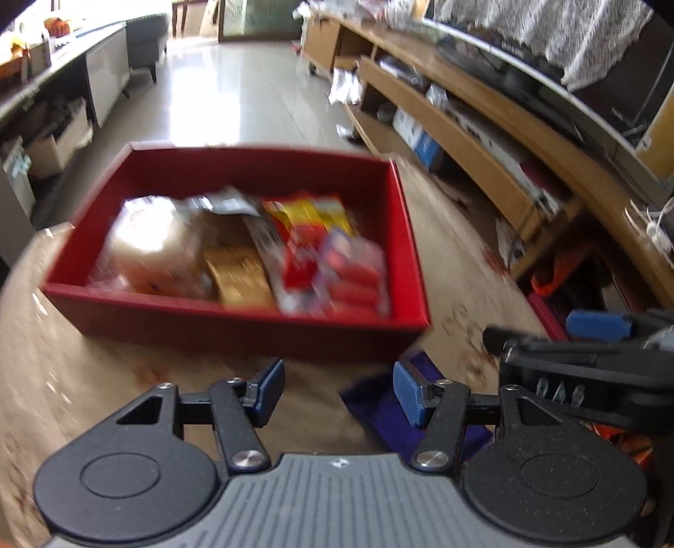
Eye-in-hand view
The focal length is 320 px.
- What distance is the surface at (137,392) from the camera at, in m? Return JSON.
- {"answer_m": 0.188}
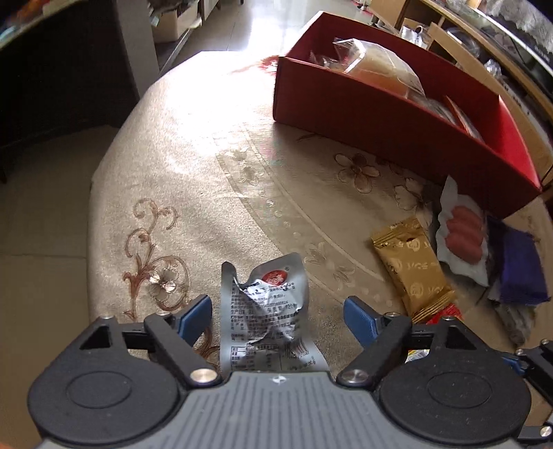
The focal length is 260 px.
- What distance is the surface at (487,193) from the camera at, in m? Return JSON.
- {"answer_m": 0.187}
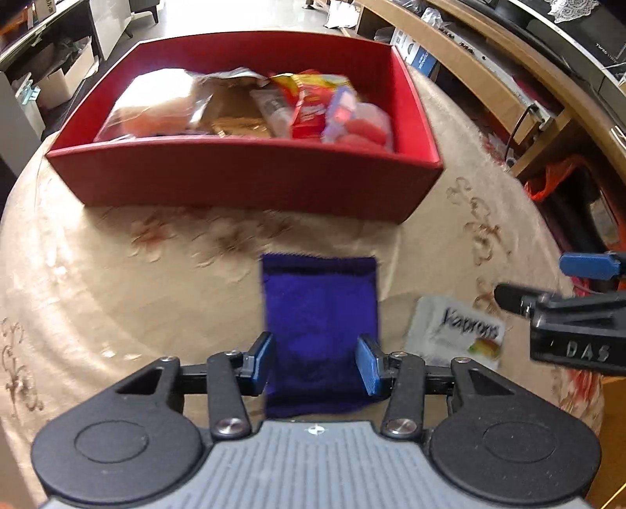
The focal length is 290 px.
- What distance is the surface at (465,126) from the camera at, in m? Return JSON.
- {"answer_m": 0.279}
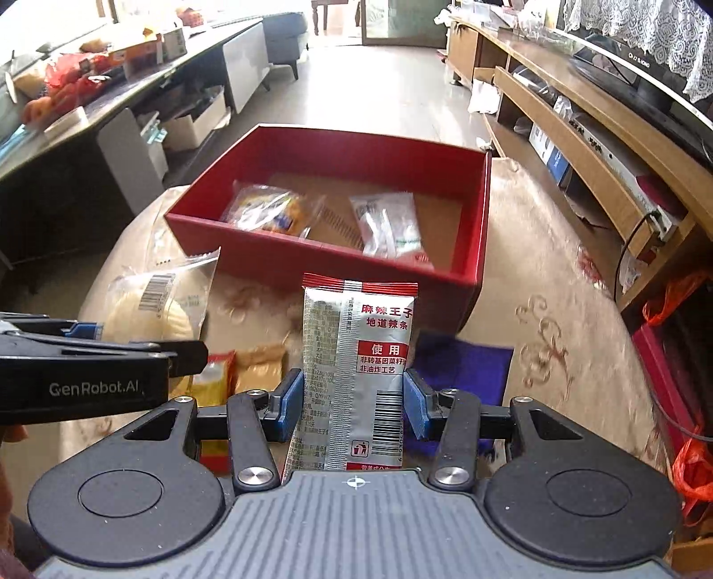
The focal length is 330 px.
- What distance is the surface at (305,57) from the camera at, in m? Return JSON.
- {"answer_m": 1.757}
